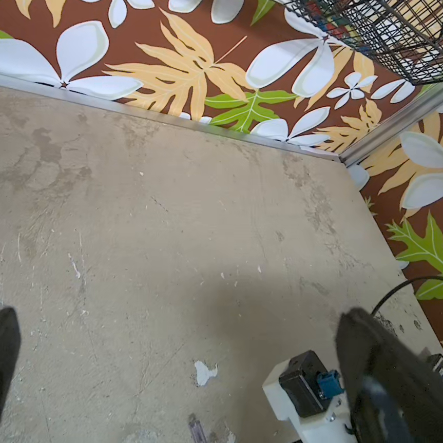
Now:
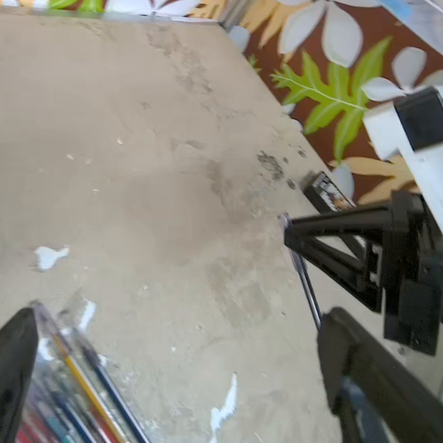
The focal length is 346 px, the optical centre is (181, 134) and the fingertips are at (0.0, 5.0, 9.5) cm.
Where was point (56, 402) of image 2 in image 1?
out of view
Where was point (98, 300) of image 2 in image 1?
[237, 433]
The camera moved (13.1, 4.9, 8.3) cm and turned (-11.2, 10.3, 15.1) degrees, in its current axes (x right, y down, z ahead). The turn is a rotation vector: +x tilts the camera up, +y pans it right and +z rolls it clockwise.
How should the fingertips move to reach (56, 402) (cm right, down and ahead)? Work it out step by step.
Same point in image 1: out of view, so can't triangulate
Estimated depth ≈ 26.2 cm
Right of the camera ≈ -9.5 cm
Down from the camera ≈ 19.1 cm
From the fingertips = (right, down, depth) - fingertips = (-9.5, 19.1, 26.2) - (0.0, 5.0, 9.5) = (-9.5, 14.1, 16.7) cm
Between the fingers? no
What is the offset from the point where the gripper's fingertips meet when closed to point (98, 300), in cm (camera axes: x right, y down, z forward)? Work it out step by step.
Same point in image 1: (237, 433)
Lens distortion: small
With the camera's turn undone = (237, 433) rotated by (11.2, -10.3, -15.1) degrees = (228, 313)
Shift in x = 228 - 98 = 130 px
Pixels from centre = 228 - 181 = 47 px
Depth = (focal length * move right - pixels from centre * move ahead) / shift = (346 * 13.1 - 47 * 8.3) / 130 = (4532.6 - 390.1) / 130 = 4142.5 / 130 = 31.9 cm
Right of the camera ≈ -7.6 cm
Down from the camera ≈ 14.3 cm
From the fingertips = (right, down, depth) - fingertips = (-7.6, 14.3, 31.9) - (0.0, 5.0, 9.5) = (-7.6, 9.3, 22.4) cm
Between the fingers? no
